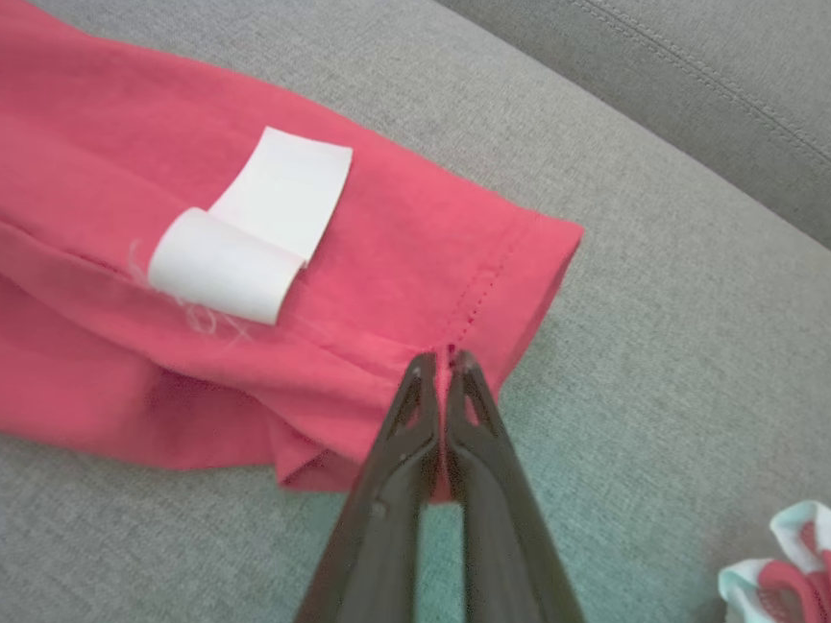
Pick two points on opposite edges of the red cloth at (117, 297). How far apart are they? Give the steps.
Actual size: about 10.5 cm
Edge pixels: (59, 444), (210, 66)
Size in pixels = sqrt((210 - 59)^2 + (444 - 66)^2) = 407 px
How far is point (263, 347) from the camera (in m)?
0.104
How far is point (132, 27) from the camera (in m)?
0.166
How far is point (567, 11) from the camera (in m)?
0.313
